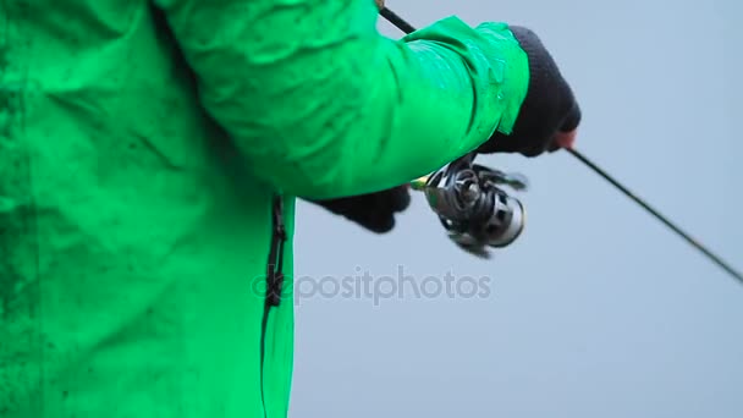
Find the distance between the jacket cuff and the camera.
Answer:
The depth is 134.0 cm.
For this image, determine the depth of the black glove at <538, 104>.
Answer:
Around 142.8 cm.
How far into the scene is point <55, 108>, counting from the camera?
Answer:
Looks like 115.1 cm.
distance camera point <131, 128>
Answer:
Point <131, 128> sits about 117.1 cm away.
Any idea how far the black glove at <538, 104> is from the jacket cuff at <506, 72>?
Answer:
Somewhere around 9.7 cm.
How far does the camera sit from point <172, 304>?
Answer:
Point <172, 304> sits about 120.7 cm away.
